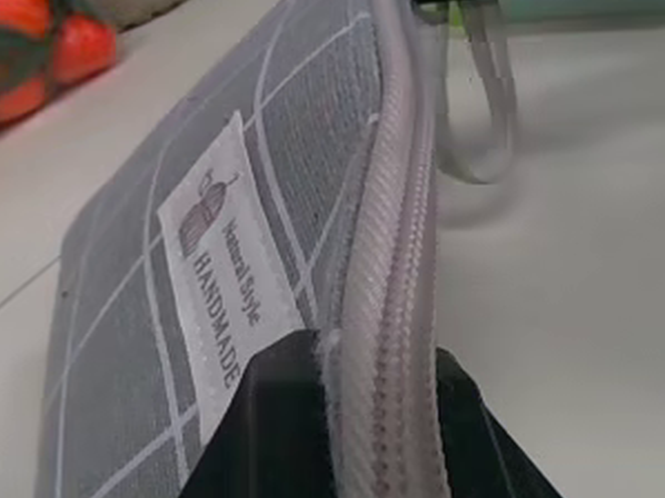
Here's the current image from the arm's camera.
Prompt: Need depth of the spot at pixel x=417, y=58 from the camera. I need it in inches.
Response: 4.9

Prompt: Report the depth value at the spot at pixel x=372, y=172. I need it in inches.
Response: 3.9

Prompt: Which one is closer up, the spot at pixel x=299, y=290 or the spot at pixel x=187, y=312?
Response: spot at pixel x=299, y=290

Prompt: The spot at pixel x=403, y=150 is it farther from camera than the spot at pixel x=3, y=110?
Response: No.

Prompt: Find the distance between the spot at pixel x=376, y=419 and the camera. I need it in inches.
Response: 2.8

Prompt: So how far is the spot at pixel x=417, y=58 from the spot at pixel x=3, y=110 (inches)?
Response: 13.6

